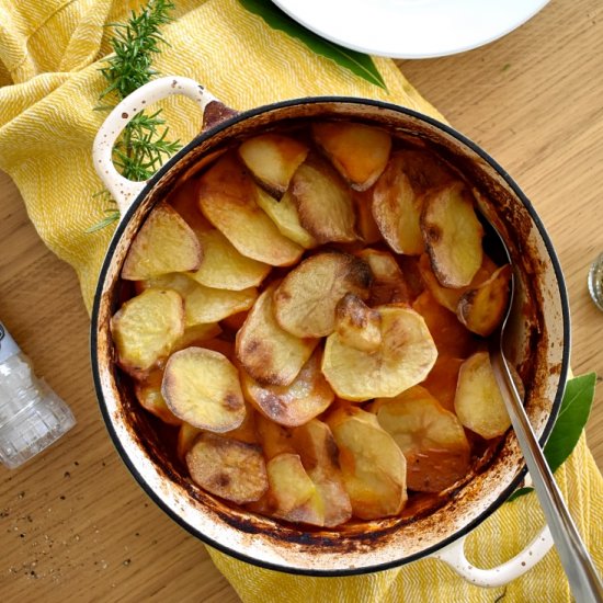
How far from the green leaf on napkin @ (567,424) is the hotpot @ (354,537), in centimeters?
14.1 centimeters
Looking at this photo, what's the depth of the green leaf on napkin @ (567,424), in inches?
27.2 inches
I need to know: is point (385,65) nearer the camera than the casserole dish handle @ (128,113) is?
no
